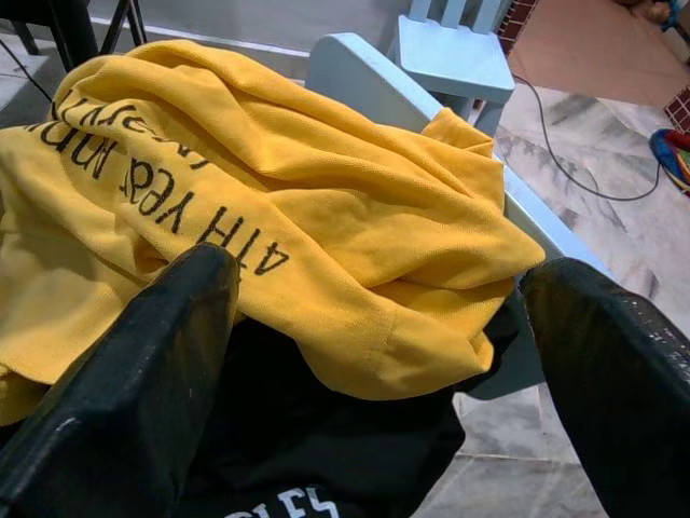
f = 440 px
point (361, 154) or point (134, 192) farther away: Point (361, 154).
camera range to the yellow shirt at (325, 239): 23.9 centimeters.
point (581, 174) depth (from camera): 132.9 centimeters.
